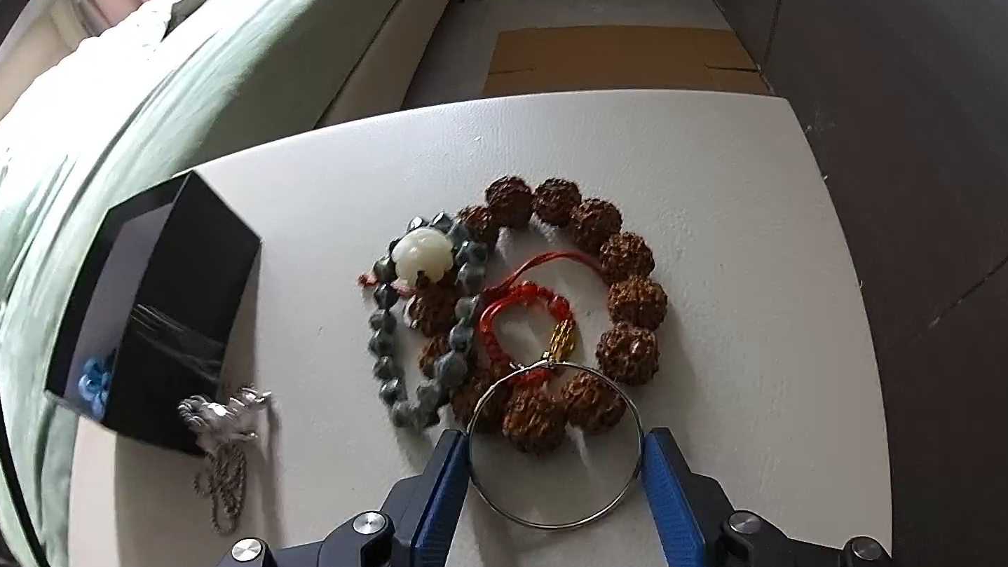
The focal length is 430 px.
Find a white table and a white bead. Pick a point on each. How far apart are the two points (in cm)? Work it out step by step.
White table: pixel (756, 409), depth: about 12.2 cm
White bead: pixel (423, 258), depth: about 12.4 cm
Gap in the image plane: about 11.1 cm
Depth gap = 12.4 - 12.2 = 0.2 cm
Straight-line distance = sqrt(gap in the image plane^2 + depth gap^2) = sqrt(11.1^2 + 0.2^2) = 11.1 cm
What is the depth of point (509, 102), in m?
0.194
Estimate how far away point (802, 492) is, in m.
0.109
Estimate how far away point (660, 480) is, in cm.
10.0
